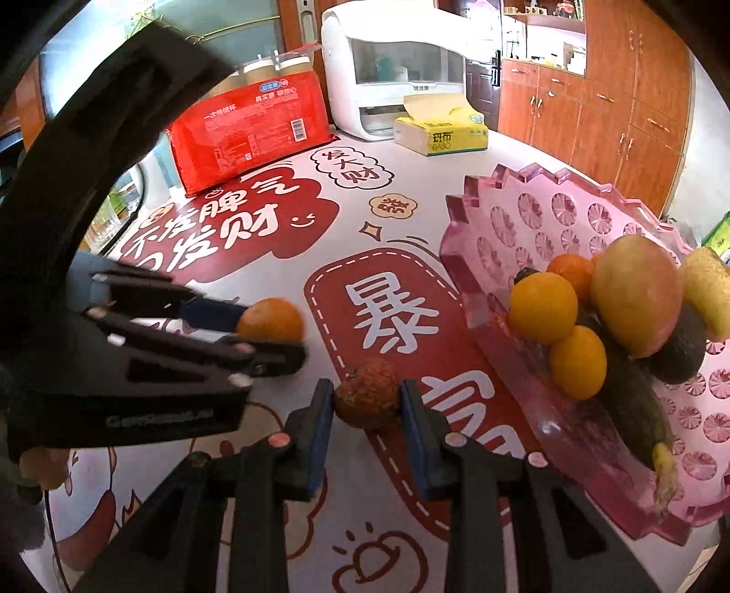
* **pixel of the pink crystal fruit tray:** (493, 215)
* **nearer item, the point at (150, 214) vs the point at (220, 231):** the point at (220, 231)
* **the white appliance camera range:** 34 cm
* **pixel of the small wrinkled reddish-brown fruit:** (367, 398)
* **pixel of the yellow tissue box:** (440, 135)
